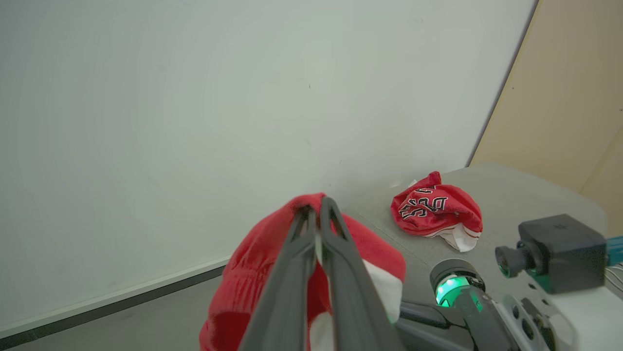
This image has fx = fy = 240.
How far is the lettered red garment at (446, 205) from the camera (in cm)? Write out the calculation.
Actual size ≈ 12.9 cm
Edge pixels: (424, 236), (459, 188)
Size in the image = sqrt((459 - 424)^2 + (236 - 188)^2) = 59 px
Distance from the camera = focal length * actual size / size in the image = 240 * 12.9 / 59 = 52.5 cm
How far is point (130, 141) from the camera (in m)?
0.48
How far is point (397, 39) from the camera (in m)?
0.78
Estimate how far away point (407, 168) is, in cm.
119.6
